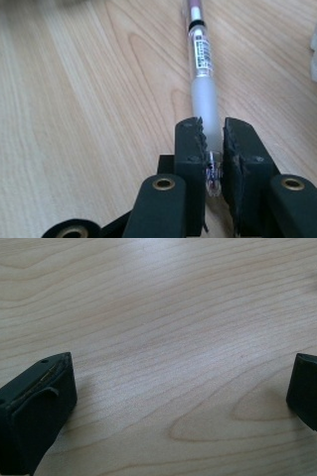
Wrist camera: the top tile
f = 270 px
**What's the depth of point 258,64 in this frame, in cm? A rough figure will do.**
14 cm.

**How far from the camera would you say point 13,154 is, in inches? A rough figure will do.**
6 in.

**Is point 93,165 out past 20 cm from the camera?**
No.

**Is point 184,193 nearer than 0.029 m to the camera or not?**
No.

